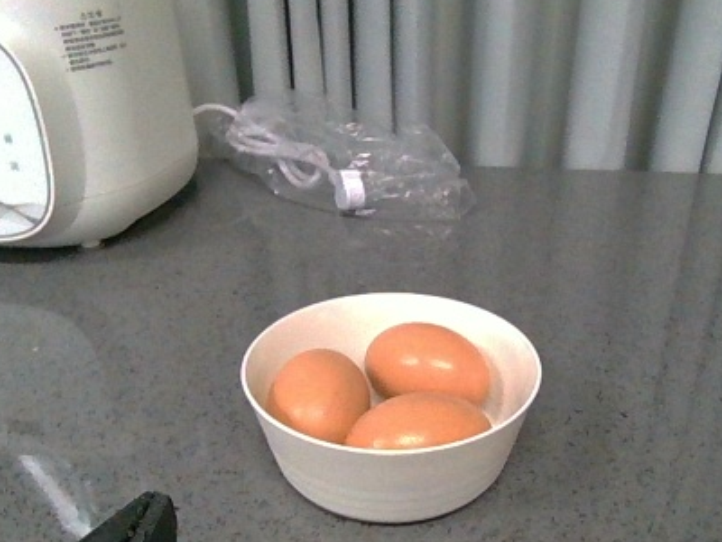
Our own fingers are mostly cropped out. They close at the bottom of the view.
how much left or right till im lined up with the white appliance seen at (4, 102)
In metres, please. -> Left by 0.24 meters
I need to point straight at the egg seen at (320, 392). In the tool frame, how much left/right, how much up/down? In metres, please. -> Left by 0.04 meters, down by 0.08 meters
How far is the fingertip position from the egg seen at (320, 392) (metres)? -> Approx. 0.19 meters
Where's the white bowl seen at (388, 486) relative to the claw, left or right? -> Left
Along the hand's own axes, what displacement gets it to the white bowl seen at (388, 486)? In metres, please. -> Left by 0.01 meters, down by 0.10 meters, forward by 0.12 meters
